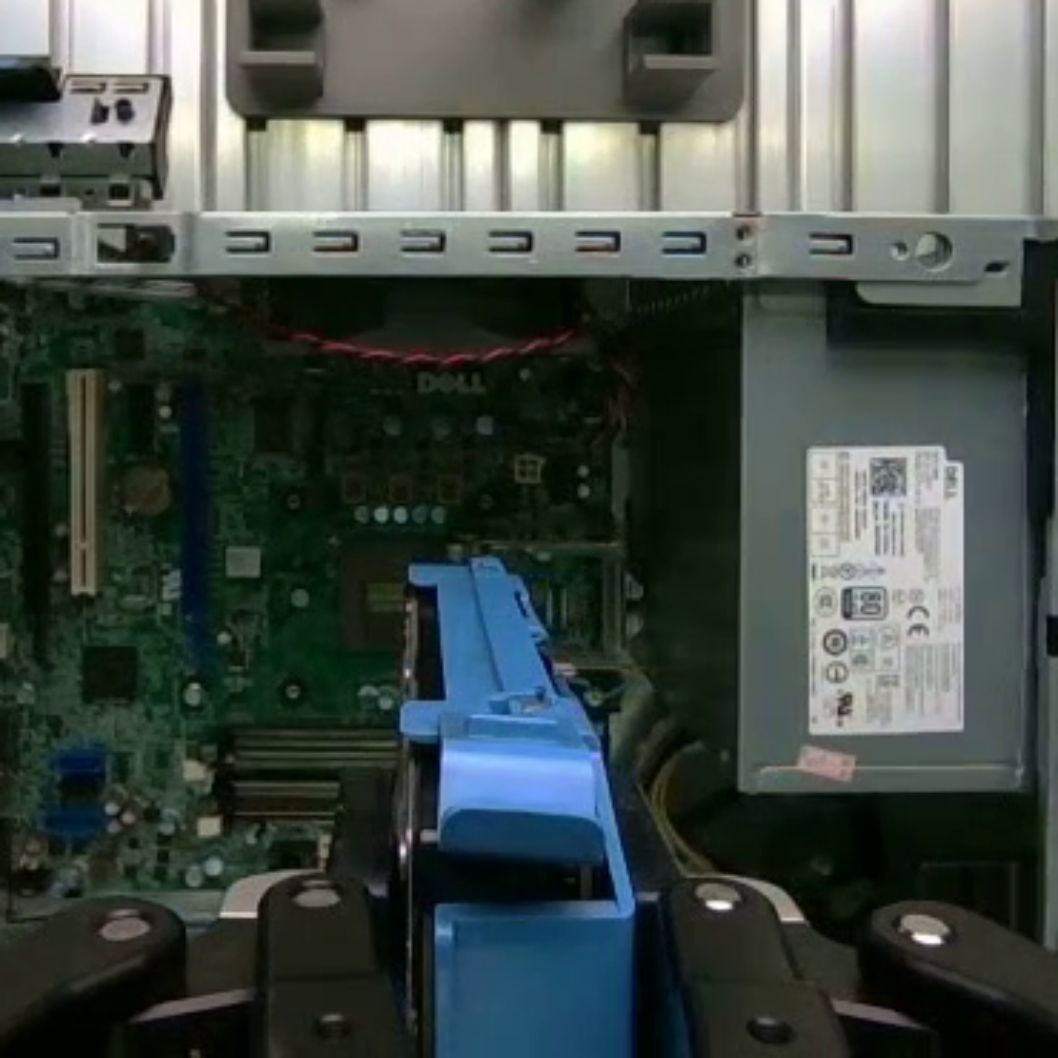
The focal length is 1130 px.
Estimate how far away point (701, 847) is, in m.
0.455
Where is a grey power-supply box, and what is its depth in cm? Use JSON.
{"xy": [873, 547], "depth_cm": 30.3}
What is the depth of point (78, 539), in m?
0.427
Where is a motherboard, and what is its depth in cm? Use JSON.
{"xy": [275, 547], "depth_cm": 44.3}
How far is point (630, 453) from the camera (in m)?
0.442
